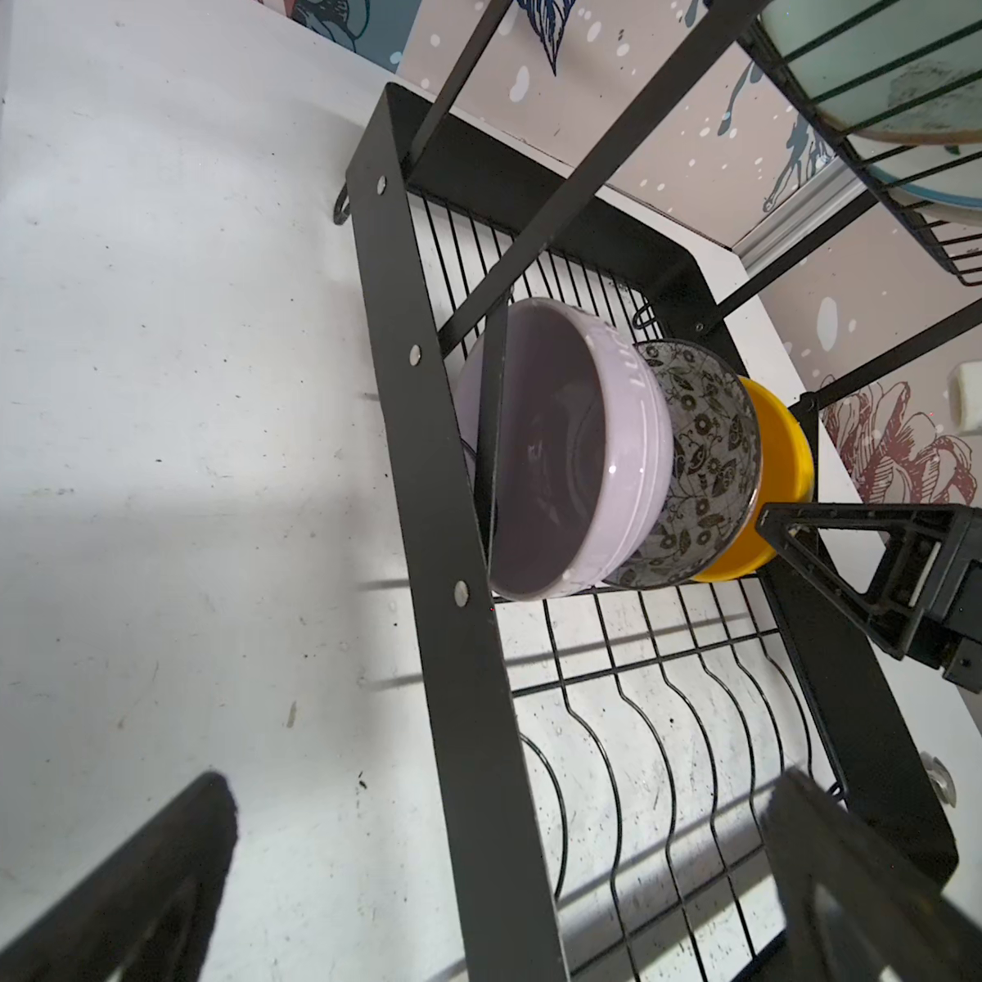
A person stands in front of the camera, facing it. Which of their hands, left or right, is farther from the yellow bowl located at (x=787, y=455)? right
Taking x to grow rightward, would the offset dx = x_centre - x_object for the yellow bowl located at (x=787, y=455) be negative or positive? negative
